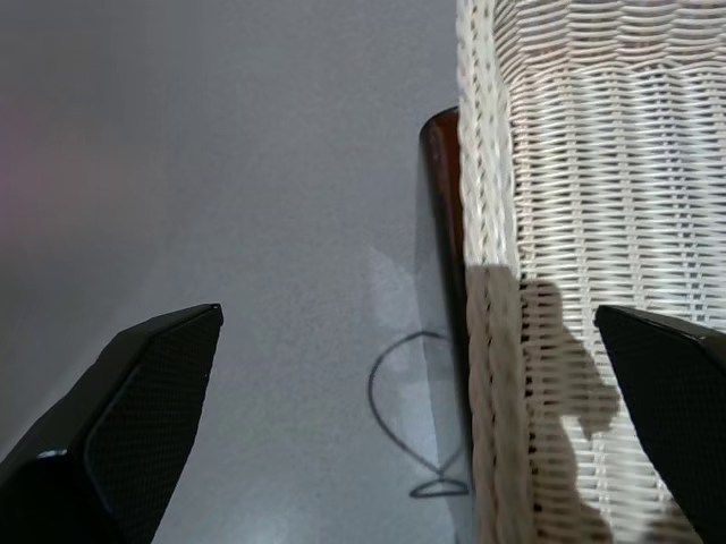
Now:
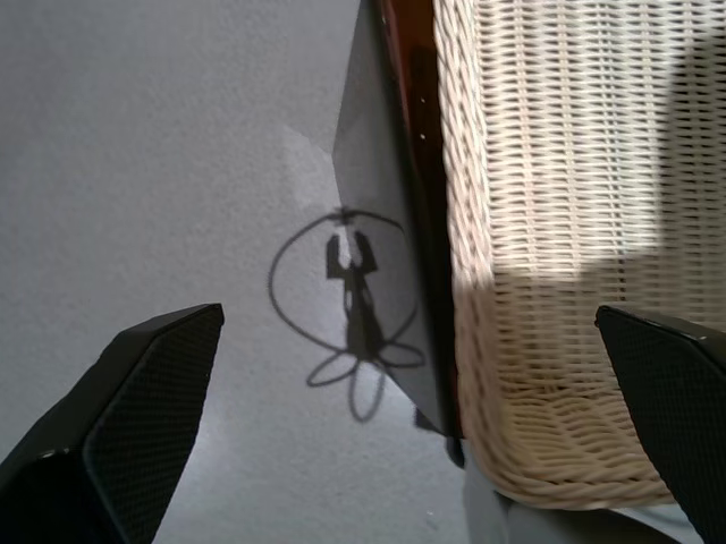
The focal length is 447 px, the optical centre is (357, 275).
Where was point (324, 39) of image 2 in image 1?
[413, 169]
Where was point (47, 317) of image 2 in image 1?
hidden
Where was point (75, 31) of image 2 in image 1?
[210, 169]
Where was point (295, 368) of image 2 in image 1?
[362, 496]
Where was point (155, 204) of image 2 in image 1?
[250, 314]
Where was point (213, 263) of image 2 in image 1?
[293, 374]
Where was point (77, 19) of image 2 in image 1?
[213, 161]
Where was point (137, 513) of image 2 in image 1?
on the gripper
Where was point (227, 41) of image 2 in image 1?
[327, 173]
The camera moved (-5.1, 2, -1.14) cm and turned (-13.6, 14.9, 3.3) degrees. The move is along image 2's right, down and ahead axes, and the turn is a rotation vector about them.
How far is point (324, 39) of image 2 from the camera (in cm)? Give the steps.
Match in image 1: (413, 169)
Lens distortion: small
With the camera's turn undone = (413, 169) rotated by (13.6, -14.9, -3.3) degrees = (285, 47)
Disparity in x = 285 − 324 = -39 px
Pixels from centre = 285 − 357 = -72 px
Depth = (focal length × move right − pixels from centre × move ahead) ÷ disparity = (447 × (-5.1) − (-72) × (-1.14)) ÷ (-39) = (-2279.7 − 82.08) ÷ (-39) = -2361.78 ÷ (-39) = 60.6 cm
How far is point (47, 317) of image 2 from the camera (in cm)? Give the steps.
Match in image 1: hidden, so can't triangulate
Estimated depth ≈ 63.8 cm
